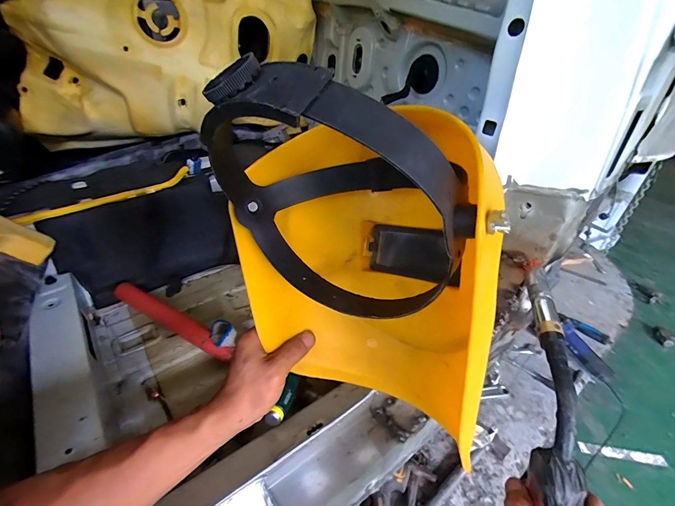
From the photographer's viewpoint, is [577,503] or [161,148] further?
[161,148]

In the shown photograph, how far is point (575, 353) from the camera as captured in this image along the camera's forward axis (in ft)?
4.014

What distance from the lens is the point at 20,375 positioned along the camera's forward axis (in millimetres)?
522

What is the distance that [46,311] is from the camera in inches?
26.22

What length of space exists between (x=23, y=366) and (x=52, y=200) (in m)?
0.482

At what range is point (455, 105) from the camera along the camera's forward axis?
76.3 cm

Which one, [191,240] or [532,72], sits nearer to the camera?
[532,72]

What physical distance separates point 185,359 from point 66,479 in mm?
375

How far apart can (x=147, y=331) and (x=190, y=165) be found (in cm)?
44.6

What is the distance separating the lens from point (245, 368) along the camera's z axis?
0.338 metres

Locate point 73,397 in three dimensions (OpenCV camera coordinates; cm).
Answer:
(-39.2, 21.5, 49.5)

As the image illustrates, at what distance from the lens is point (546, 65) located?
1.020ft

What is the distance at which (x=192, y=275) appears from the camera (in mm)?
875

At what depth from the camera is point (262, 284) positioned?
352 mm

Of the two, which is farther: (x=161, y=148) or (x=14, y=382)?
(x=161, y=148)

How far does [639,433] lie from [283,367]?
2043 mm

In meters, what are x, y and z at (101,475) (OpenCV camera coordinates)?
(-0.208, 0.197, 0.295)

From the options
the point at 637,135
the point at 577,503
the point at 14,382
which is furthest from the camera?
the point at 14,382

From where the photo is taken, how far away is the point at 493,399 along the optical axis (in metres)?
1.055

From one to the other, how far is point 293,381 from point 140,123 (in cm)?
103.6

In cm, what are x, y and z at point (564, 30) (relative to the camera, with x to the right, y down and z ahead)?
(20.2, -19.8, 29.8)

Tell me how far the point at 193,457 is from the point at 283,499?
137 millimetres

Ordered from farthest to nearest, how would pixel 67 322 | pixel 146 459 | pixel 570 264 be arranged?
1. pixel 570 264
2. pixel 67 322
3. pixel 146 459
